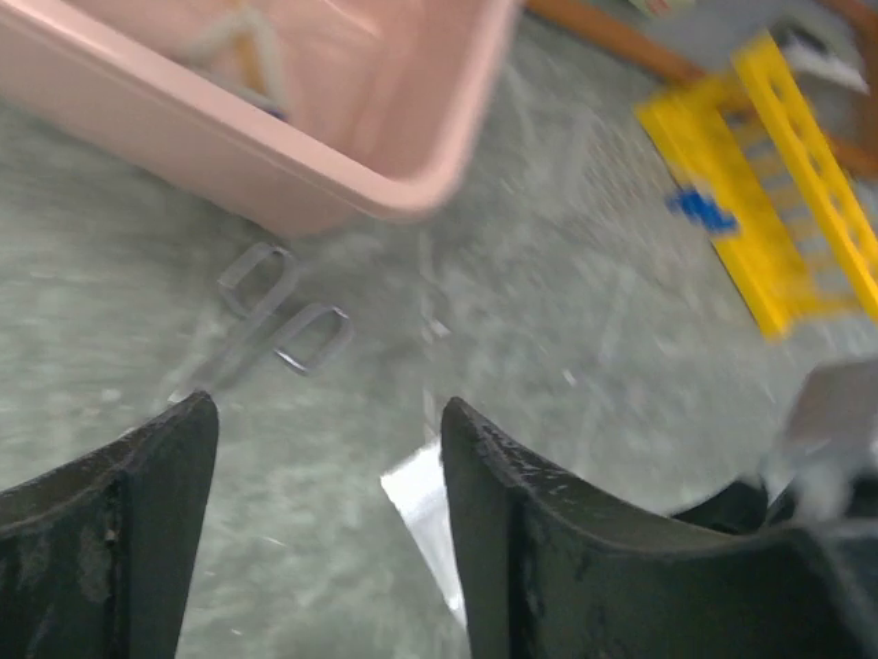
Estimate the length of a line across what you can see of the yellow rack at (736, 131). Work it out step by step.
True span ≈ 21.8 cm
Edges: (705, 78), (838, 312)
Apparent span = √((838 − 705)² + (312 − 78)²) = 269 px
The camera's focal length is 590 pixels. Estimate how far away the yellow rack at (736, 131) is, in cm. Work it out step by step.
Distance from the camera = focal length × true span / apparent span = 590 × 21.8 / 269 = 47.8 cm
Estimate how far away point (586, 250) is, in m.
0.45
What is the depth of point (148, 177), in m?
0.33
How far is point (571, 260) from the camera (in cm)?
44.5
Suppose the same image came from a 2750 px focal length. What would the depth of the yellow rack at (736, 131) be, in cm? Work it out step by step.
Distance from the camera = focal length × true span / apparent span = 2750 × 21.8 / 269 = 222.9 cm
